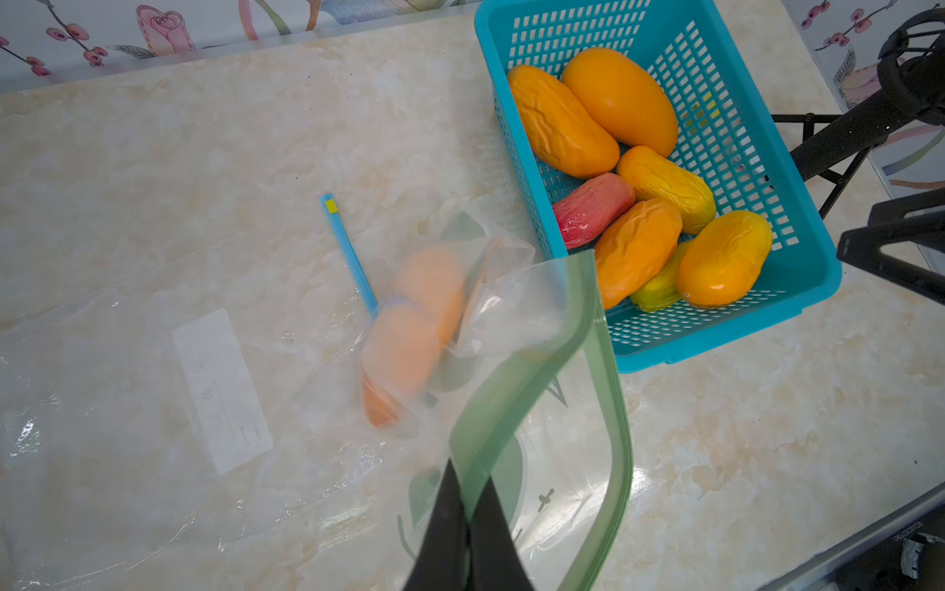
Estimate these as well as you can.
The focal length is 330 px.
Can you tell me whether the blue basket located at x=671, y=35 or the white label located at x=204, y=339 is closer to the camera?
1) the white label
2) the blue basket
1)
